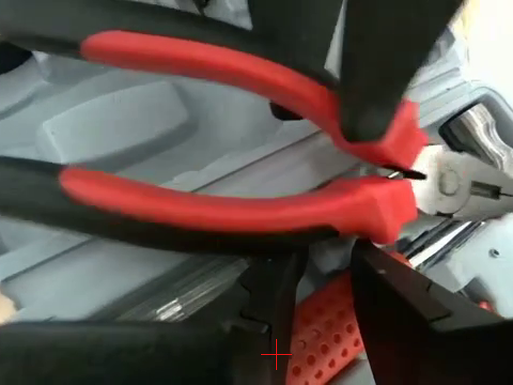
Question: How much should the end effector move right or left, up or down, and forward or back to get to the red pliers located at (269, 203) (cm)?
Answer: 1.7 left / 2.1 up / 1.0 back

